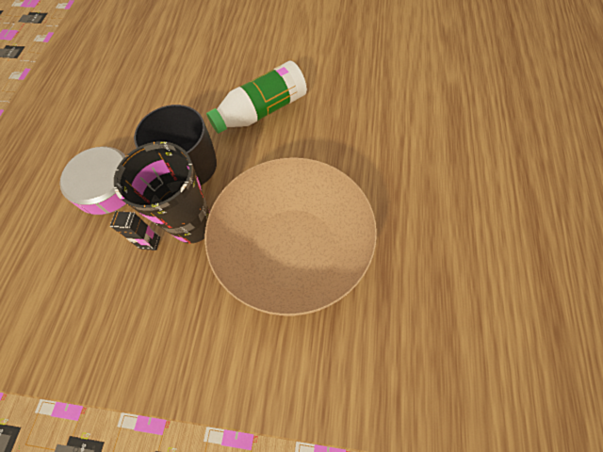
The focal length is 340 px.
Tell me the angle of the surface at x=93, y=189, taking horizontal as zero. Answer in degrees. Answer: 0 degrees
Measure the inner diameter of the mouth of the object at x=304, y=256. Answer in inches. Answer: 6.8 inches
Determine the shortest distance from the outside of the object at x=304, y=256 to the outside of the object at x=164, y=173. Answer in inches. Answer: 0.4 inches
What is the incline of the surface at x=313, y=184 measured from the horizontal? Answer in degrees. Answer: 53 degrees
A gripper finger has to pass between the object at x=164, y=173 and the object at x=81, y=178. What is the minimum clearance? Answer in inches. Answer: 2.5 inches
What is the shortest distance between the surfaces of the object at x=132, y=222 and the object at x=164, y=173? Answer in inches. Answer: 0.4 inches
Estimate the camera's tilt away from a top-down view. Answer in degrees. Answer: 25 degrees
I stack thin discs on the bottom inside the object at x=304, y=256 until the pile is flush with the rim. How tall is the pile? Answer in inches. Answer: 2.2 inches
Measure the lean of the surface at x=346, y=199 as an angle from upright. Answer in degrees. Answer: 32 degrees
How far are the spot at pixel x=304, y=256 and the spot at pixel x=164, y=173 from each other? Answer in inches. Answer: 7.1 inches
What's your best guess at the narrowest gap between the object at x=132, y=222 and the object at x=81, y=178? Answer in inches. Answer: 2.0 inches
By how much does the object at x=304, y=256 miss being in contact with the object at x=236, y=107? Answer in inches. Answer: 3.9 inches
